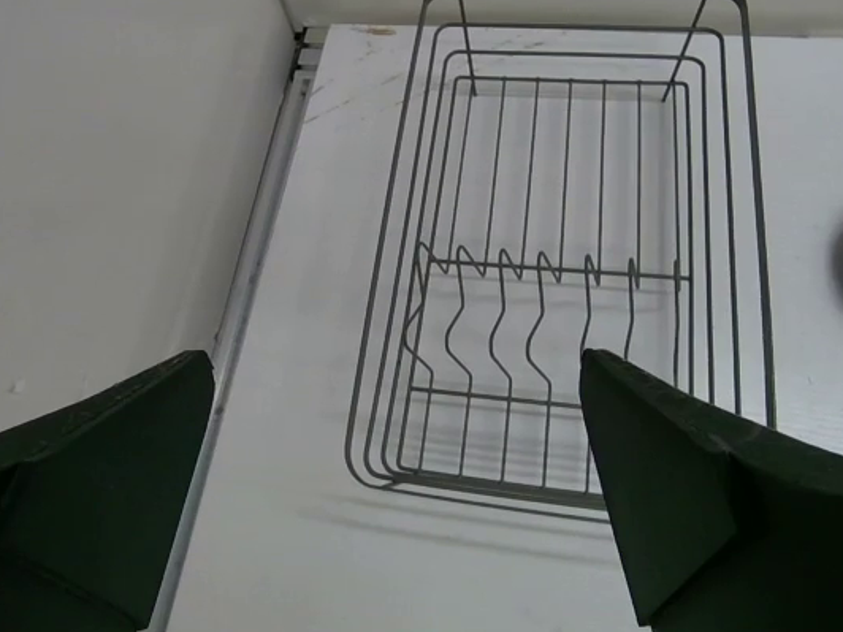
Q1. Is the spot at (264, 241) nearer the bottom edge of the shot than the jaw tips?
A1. No.

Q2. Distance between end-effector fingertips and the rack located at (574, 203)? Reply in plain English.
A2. The rack located at (574, 203) is 0.425 m away.

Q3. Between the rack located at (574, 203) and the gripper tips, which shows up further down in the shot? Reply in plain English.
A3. In the shot, the gripper tips appear further down.

